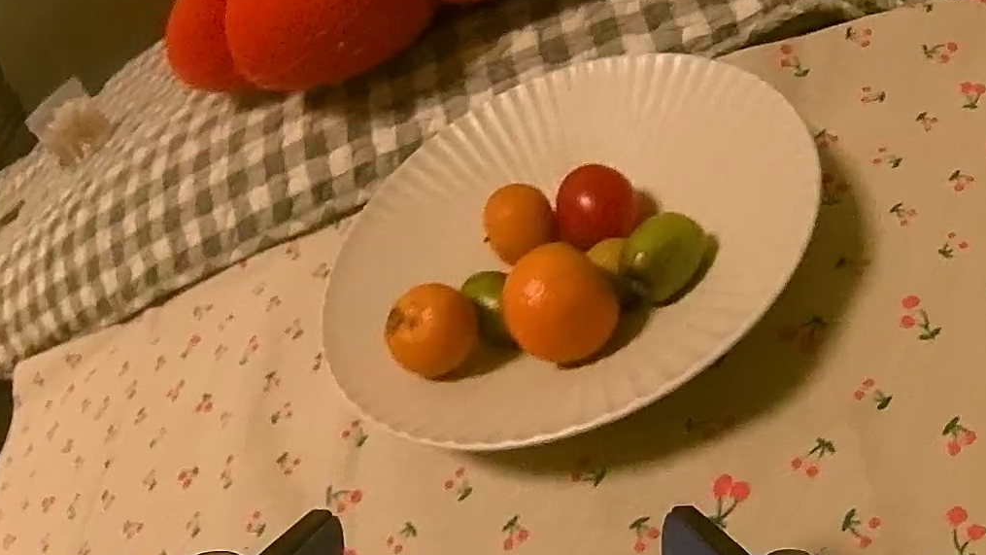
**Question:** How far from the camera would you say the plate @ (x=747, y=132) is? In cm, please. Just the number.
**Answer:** 27.2

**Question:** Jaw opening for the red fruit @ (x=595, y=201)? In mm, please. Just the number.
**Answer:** 34

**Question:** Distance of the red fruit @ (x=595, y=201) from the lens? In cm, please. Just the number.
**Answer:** 28.5

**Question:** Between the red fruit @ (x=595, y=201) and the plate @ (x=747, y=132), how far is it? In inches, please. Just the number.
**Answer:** 2.7

